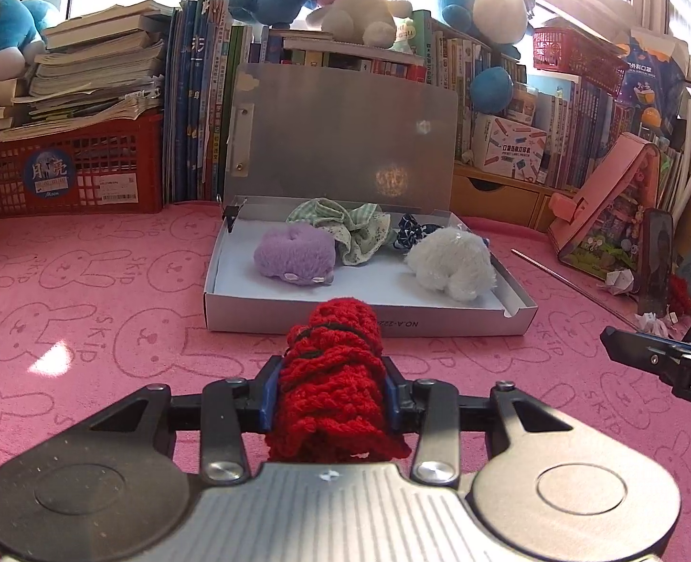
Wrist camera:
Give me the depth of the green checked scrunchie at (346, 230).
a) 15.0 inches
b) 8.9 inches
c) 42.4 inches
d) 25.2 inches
a
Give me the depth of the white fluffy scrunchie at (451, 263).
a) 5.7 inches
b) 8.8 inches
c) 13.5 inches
c
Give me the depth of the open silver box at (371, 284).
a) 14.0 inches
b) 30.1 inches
a
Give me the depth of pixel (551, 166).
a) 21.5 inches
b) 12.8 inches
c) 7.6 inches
a
